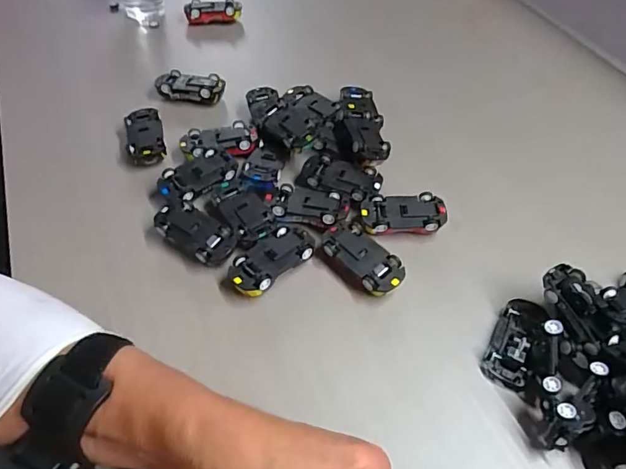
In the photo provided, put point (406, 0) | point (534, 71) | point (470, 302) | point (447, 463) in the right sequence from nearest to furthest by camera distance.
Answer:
point (447, 463) → point (470, 302) → point (534, 71) → point (406, 0)

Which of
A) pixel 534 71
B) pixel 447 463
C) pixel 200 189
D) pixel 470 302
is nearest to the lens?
pixel 447 463

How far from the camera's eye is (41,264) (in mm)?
342

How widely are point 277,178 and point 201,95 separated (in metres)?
0.135

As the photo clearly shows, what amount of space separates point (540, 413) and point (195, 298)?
23.2 cm

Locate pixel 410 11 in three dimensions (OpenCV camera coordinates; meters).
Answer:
(0.142, -0.327, 0.725)

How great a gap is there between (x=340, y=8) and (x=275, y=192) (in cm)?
52.9

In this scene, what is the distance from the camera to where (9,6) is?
596 millimetres

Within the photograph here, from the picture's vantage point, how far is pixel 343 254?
13.60 inches

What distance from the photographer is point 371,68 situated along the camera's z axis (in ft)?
2.622

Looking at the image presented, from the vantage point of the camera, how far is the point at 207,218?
357mm

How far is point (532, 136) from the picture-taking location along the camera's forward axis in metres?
0.578

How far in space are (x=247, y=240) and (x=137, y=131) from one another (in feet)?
0.500

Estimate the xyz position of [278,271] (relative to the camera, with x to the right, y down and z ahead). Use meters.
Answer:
(-0.024, 0.026, 0.332)

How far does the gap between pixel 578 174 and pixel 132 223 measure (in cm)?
48.0

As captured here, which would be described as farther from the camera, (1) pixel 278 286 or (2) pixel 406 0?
(2) pixel 406 0

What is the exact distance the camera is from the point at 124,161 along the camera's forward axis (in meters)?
0.415

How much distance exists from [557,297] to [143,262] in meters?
0.281

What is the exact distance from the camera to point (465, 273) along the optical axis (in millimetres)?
353

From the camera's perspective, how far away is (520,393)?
302 millimetres

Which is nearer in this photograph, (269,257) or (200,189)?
(269,257)

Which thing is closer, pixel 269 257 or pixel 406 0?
pixel 269 257

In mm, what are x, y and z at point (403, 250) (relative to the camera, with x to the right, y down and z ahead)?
(68, 12, 366)
